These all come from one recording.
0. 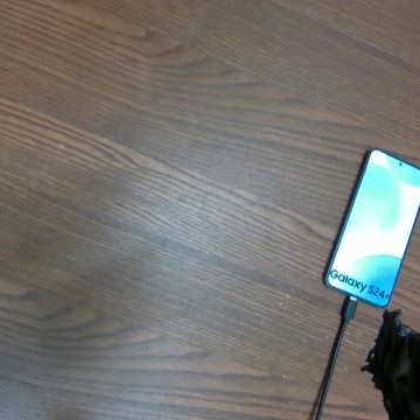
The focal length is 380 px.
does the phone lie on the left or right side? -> right
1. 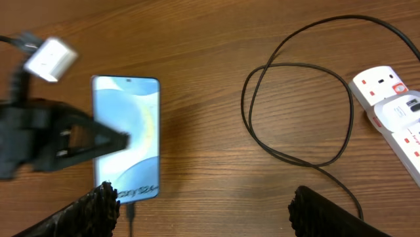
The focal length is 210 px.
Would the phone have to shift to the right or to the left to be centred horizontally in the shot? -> right
